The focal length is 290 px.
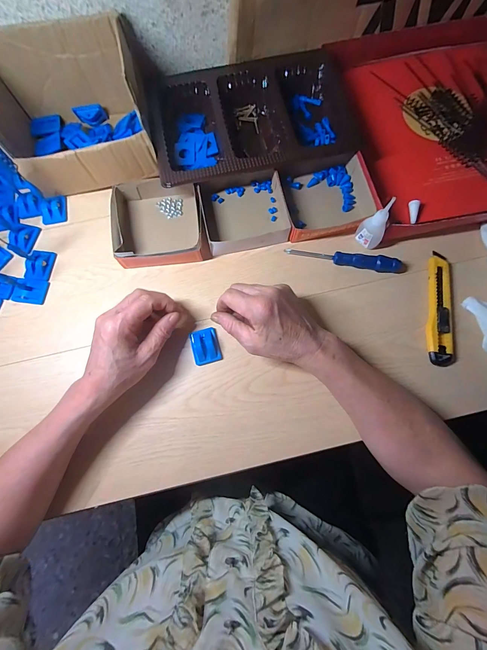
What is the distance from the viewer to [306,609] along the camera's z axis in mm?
246

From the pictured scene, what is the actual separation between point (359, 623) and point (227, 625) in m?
0.105

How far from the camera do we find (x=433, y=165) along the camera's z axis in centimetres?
45.1

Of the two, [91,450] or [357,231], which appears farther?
[357,231]

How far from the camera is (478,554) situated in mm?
243

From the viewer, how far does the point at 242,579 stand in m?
0.278

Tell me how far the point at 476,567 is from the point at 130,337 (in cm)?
37.2

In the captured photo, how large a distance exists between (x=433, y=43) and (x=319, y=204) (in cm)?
35.9

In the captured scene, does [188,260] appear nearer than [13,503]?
No

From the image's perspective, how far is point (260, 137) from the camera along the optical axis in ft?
1.563

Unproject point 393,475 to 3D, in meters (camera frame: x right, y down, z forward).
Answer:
(0.168, 0.168, 0.328)

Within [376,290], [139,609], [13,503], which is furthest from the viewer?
[376,290]

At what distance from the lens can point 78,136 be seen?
459 millimetres

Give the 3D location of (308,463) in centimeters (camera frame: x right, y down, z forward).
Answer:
(11.1, 23.6, 50.1)

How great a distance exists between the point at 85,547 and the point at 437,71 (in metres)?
1.486

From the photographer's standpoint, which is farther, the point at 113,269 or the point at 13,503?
the point at 113,269

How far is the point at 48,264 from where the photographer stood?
0.420 metres

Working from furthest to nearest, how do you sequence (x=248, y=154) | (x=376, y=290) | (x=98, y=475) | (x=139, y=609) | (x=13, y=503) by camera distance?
(x=248, y=154), (x=376, y=290), (x=98, y=475), (x=13, y=503), (x=139, y=609)

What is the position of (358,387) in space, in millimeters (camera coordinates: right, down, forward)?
(125, 68, 319)

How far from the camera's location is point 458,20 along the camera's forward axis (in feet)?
1.583

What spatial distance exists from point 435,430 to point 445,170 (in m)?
0.389

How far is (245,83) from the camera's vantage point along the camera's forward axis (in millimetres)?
466

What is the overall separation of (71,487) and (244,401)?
233 millimetres
